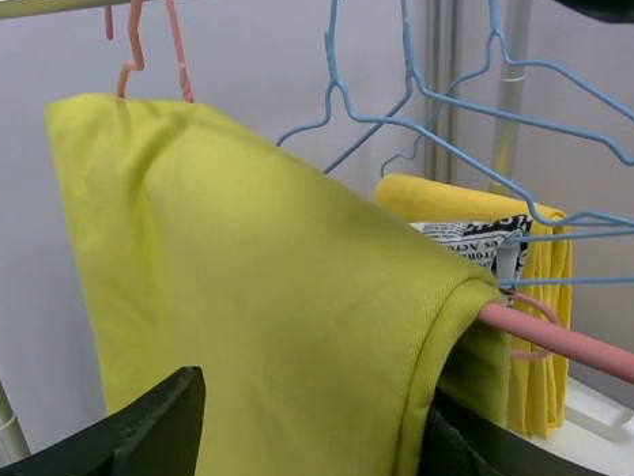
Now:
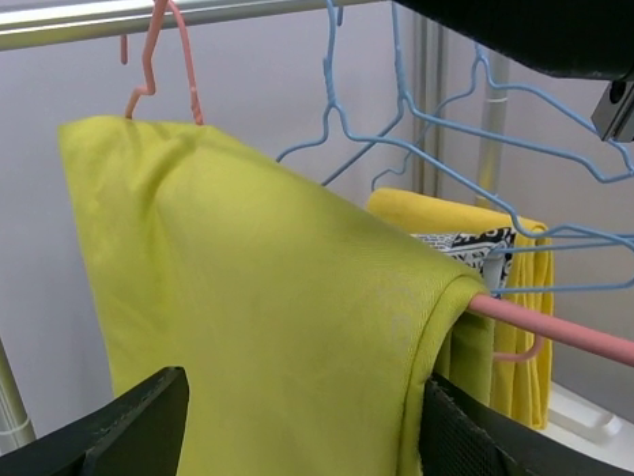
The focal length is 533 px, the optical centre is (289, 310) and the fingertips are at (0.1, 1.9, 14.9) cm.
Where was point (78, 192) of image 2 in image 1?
[65, 175]
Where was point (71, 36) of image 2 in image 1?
[49, 6]
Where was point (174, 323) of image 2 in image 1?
[165, 317]
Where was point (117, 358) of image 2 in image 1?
[107, 353]
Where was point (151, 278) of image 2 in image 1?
[140, 268]
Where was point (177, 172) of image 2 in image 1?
[167, 153]
